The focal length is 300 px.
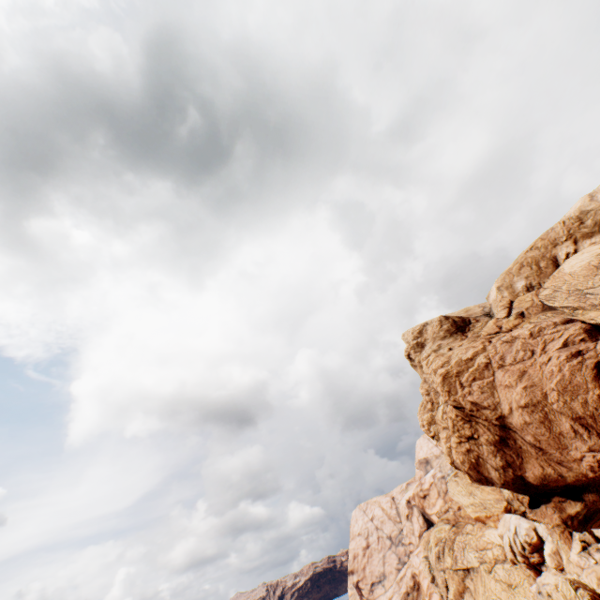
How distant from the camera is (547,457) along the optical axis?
901 inches

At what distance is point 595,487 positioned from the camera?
21812 millimetres

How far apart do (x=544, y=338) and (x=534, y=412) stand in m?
5.78

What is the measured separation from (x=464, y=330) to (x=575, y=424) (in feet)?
62.5

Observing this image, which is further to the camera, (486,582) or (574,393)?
(486,582)

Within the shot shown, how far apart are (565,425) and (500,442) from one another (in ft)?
18.7

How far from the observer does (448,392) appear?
94.1 ft

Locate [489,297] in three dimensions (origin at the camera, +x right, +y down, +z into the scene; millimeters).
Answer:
(24067, -297, 38031)

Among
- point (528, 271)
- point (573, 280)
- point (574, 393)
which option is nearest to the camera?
point (574, 393)

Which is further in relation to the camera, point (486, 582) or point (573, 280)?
point (486, 582)

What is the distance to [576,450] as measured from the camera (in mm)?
21078

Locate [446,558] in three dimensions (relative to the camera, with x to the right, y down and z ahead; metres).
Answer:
(34.08, 60.00, 69.69)

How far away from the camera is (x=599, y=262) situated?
26.2 meters

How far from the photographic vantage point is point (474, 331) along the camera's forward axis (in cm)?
3844

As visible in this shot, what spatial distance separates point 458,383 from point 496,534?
6495 centimetres

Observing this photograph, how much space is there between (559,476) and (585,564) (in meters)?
38.9

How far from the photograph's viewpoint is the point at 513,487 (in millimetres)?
26281

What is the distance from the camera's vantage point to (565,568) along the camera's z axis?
45625 millimetres

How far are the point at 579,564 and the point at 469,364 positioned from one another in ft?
143

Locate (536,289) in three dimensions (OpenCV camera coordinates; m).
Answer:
(25.99, -1.18, 32.94)

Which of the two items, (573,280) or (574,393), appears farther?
(573,280)

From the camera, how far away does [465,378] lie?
27906 mm

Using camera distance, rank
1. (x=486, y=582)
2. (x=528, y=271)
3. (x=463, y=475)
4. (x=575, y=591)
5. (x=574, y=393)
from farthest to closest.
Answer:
(x=463, y=475)
(x=486, y=582)
(x=575, y=591)
(x=528, y=271)
(x=574, y=393)
